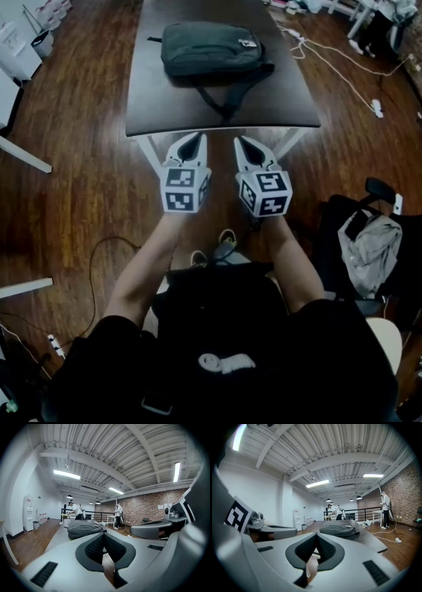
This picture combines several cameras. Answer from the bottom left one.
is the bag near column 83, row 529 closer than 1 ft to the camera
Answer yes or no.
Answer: no
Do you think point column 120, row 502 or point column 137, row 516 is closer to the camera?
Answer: point column 137, row 516
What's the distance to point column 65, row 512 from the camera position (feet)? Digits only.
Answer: 10.3
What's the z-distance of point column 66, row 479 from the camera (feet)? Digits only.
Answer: 8.3
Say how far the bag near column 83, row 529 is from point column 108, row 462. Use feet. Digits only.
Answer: 8.3
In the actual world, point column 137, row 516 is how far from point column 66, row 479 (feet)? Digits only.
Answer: 18.4
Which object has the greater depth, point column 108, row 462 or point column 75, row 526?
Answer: point column 108, row 462
